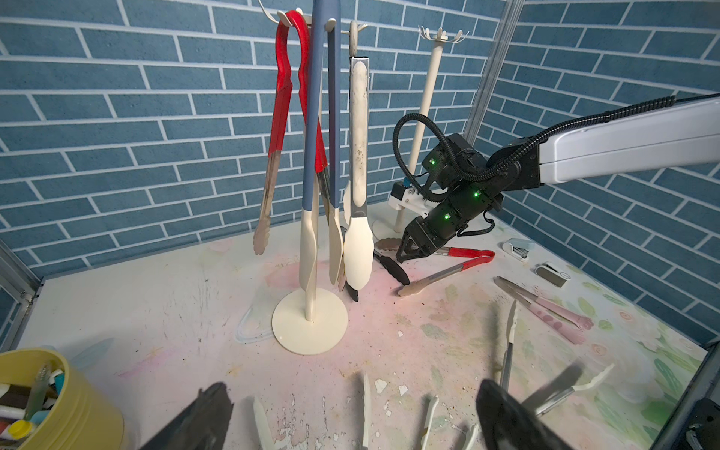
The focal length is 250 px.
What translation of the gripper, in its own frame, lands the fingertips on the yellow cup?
Left: 254 millimetres, down: 163 millimetres and forward: 76 millimetres.
